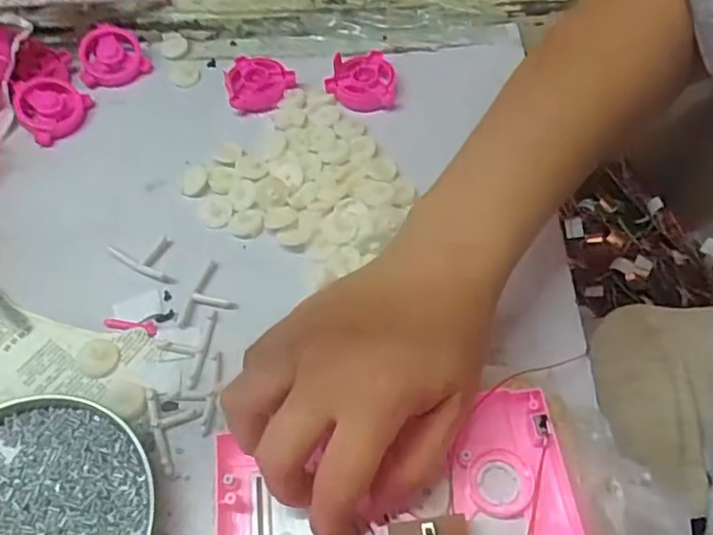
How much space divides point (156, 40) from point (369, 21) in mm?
184

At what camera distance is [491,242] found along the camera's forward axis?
29.0cm

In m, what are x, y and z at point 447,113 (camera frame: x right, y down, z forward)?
(0.073, -0.124, 0.497)

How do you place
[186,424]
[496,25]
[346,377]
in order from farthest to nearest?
[496,25], [186,424], [346,377]

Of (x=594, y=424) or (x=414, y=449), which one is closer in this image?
(x=414, y=449)

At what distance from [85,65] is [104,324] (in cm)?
24.1

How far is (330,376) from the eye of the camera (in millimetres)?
254

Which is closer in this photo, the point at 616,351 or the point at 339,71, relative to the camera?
the point at 616,351

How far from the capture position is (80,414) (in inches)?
13.31

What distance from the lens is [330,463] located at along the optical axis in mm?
249

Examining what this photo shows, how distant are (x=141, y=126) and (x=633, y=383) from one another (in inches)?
15.93

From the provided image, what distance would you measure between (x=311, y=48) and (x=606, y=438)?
0.382 meters

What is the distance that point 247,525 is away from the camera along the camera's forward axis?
0.292 m

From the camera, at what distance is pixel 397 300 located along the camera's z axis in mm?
260

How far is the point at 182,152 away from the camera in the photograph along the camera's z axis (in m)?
0.465

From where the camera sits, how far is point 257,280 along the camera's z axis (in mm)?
402

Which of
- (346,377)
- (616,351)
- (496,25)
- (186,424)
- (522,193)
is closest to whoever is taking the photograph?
(346,377)

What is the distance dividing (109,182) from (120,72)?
0.115 meters

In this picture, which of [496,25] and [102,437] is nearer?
[102,437]

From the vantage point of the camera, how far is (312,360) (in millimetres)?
260

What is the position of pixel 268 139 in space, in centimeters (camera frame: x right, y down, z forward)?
(-6.6, -9.7, 46.7)

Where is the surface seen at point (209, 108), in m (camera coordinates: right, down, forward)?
(-0.116, -0.126, 0.489)

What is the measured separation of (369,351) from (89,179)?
29.9cm
